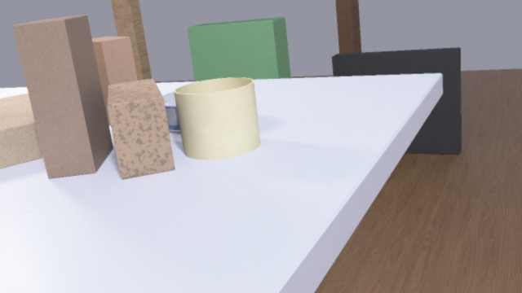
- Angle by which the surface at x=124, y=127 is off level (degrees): 90
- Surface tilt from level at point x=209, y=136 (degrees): 89
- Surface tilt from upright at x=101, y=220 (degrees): 90
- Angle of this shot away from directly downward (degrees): 74
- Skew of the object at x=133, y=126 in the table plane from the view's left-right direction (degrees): 75
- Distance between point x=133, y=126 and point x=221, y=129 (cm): 7.3
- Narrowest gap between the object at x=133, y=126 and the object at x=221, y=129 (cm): 1.2
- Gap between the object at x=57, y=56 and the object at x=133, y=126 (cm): 0.6
